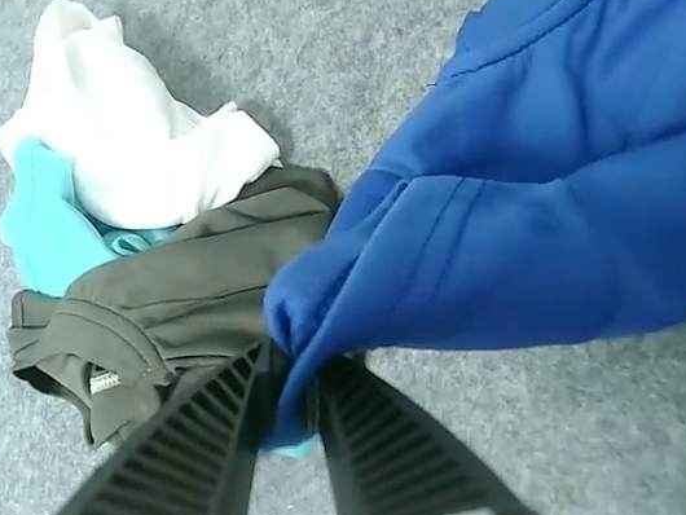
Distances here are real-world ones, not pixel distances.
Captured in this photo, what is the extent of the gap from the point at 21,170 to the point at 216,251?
0.150 metres

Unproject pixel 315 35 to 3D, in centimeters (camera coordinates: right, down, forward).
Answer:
(-1.3, -10.6, 27.7)

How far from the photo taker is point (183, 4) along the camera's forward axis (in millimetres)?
335

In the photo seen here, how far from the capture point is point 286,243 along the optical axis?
9.42 inches

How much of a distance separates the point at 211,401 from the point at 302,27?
223mm

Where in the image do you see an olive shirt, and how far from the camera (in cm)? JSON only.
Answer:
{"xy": [197, 285], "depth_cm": 24.0}

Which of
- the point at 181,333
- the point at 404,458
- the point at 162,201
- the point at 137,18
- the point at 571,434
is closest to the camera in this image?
the point at 404,458

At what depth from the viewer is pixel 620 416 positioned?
0.187m

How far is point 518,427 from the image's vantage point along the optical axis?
8.03 inches

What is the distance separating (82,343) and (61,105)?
130 millimetres

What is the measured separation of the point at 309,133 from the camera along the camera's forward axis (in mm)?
273

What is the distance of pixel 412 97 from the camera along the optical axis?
245mm

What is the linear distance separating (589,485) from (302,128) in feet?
0.614

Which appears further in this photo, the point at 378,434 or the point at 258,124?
the point at 258,124

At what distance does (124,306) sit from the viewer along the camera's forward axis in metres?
0.245

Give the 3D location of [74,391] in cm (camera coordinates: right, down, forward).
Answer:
(-13.9, 6.9, 30.0)

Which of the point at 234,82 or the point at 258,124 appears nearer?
the point at 258,124

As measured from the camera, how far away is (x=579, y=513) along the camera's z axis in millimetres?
188
